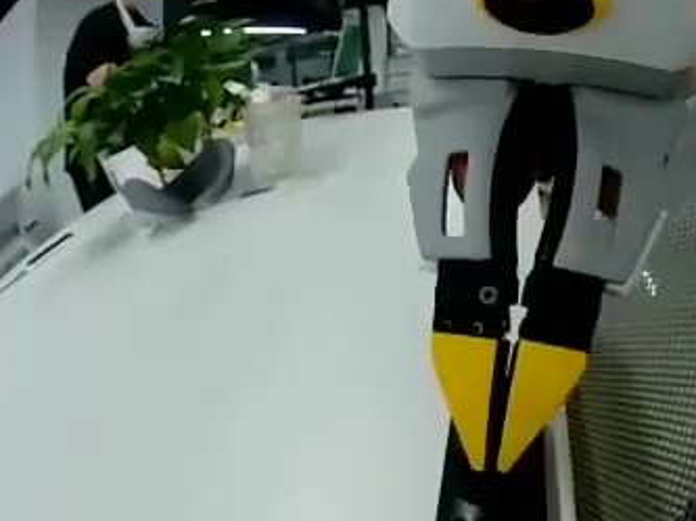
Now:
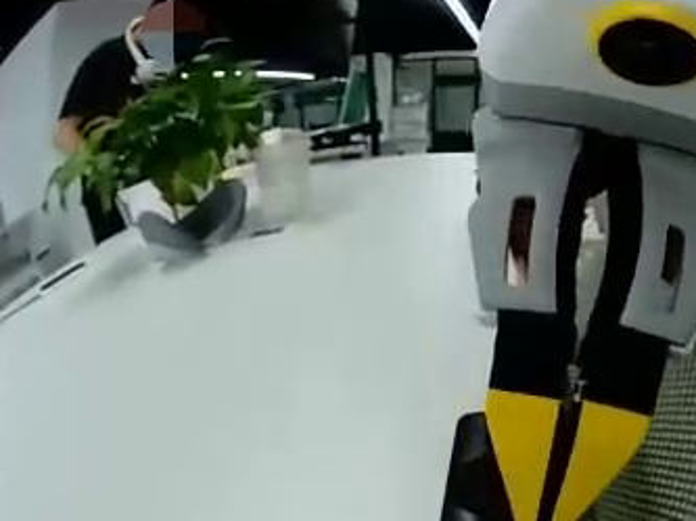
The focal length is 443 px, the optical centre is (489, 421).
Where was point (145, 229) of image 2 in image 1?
[131, 196]
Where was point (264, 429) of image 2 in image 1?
[256, 407]
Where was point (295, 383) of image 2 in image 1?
[287, 356]
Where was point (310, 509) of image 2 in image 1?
[305, 492]
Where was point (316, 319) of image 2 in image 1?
[307, 284]
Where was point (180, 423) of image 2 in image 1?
[171, 403]
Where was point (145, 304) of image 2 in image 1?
[133, 274]
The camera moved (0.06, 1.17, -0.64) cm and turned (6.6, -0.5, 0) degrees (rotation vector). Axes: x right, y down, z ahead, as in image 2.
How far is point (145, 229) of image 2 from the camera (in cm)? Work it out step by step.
In image 1: (131, 196)
Lens distortion: too large to triangulate
Depth by eye ≈ 39.9 cm
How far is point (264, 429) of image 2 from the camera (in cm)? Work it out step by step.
In image 1: (256, 407)
Lens distortion: too large to triangulate
Depth by eye ≈ 20.6 cm
